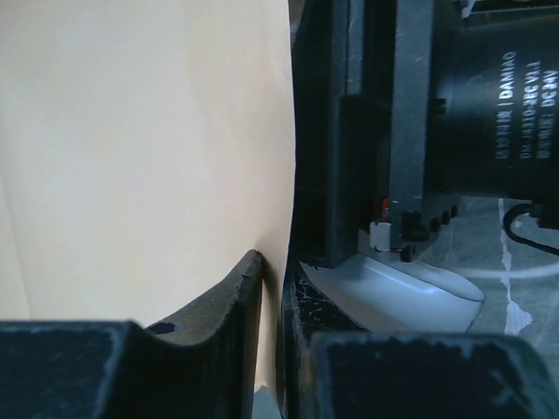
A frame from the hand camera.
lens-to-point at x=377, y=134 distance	131 millimeters
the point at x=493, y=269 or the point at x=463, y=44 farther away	the point at x=493, y=269
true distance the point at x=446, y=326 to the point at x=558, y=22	101 millimeters
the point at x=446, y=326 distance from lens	135 millimeters
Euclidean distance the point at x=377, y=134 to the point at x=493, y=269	179 millimeters
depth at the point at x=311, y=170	129 millimeters
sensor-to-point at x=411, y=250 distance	124 millimeters
